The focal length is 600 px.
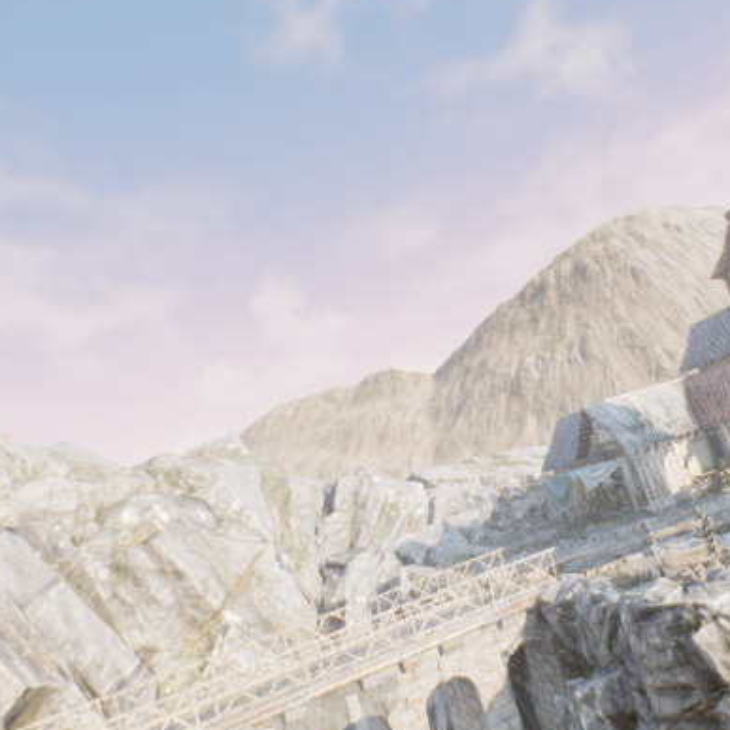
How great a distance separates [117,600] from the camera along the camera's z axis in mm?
32304

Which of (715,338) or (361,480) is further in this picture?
(361,480)

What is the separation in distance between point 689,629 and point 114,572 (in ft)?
93.6

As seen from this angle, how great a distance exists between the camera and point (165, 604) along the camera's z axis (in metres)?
32.9

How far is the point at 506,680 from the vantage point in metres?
19.9

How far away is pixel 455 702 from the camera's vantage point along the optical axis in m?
22.1

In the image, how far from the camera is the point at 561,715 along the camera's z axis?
20618 mm

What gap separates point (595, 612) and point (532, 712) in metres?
8.27

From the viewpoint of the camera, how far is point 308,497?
147 ft

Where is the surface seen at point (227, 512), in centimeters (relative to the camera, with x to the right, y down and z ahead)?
(-831, 923, 3938)

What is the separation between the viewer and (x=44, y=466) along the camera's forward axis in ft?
114

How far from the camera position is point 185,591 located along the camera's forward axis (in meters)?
33.4

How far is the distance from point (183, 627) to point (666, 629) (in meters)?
25.7

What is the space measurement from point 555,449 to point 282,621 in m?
20.0

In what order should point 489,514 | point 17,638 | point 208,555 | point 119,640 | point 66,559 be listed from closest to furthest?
point 17,638, point 119,640, point 66,559, point 208,555, point 489,514

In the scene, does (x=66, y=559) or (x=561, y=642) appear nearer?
(x=561, y=642)

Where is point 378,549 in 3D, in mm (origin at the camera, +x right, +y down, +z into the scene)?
(1091, 11667, 38463)

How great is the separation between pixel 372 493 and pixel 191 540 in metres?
12.5

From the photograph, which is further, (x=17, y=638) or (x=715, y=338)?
(x=715, y=338)

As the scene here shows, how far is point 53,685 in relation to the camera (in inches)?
1010

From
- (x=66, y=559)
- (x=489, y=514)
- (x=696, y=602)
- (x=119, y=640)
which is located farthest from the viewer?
(x=489, y=514)

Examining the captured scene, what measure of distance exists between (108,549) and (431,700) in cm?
1834

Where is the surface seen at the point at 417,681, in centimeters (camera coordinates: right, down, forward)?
(180, 1007, 1931)
